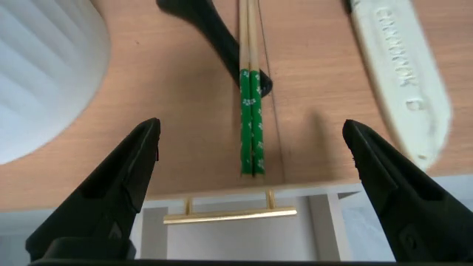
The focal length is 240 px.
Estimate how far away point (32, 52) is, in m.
0.138
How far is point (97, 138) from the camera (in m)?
0.176
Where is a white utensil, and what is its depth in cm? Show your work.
Position in the image: (403, 81)
Edge pixels: (373, 91), (437, 68)
Span in the image = √((437 − 373)² + (91 − 68)²) = 68 px
Physical span ≈ 4.5 cm
Distance = focal length × physical span / span in the image = 240 × 4.5 / 68 = 15.9 cm
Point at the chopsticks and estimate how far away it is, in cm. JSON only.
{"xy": [250, 88], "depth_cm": 17.0}
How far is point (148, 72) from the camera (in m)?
0.191
